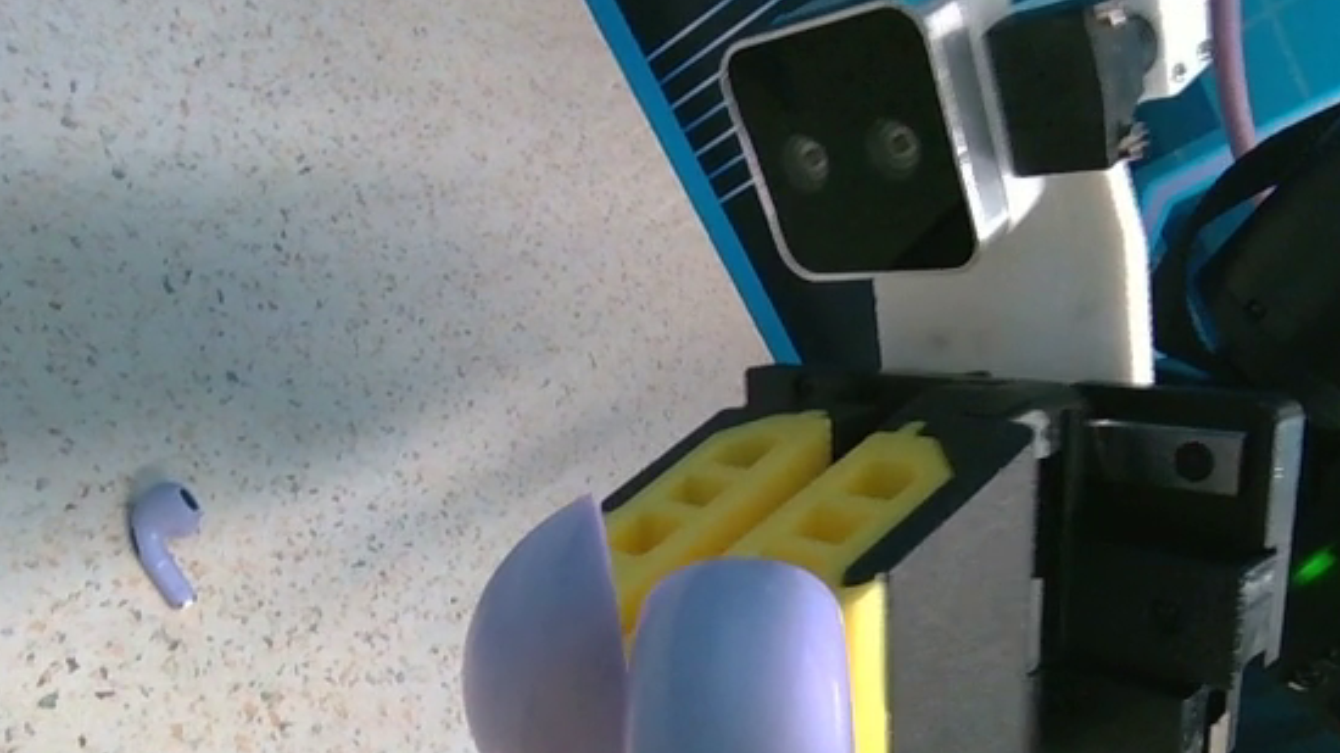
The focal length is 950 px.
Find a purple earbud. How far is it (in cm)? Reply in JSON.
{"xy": [169, 537], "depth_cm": 24.7}
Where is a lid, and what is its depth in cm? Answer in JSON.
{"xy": [542, 654], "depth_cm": 10.9}
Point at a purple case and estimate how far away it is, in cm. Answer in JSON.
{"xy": [729, 751], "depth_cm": 7.4}
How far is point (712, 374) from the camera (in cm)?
55.5
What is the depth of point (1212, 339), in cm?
19.9
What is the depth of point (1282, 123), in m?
0.54
